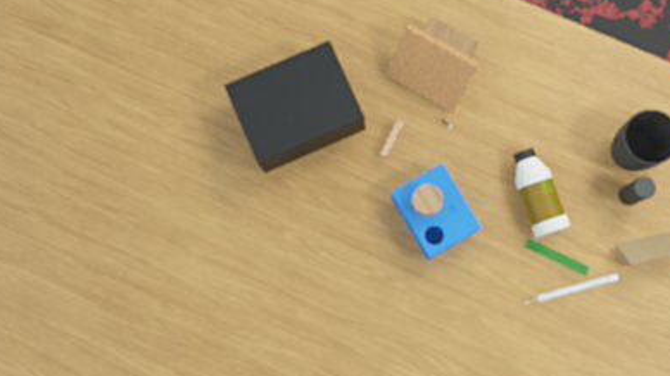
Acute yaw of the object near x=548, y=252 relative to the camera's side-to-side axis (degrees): 26 deg
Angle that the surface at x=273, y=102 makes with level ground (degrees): 0 deg
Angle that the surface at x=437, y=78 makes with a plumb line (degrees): 44 deg
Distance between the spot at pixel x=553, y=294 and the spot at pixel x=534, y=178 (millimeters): 160mm
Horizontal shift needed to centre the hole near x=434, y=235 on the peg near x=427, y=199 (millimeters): 46mm
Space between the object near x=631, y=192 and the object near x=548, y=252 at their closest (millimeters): 100mm
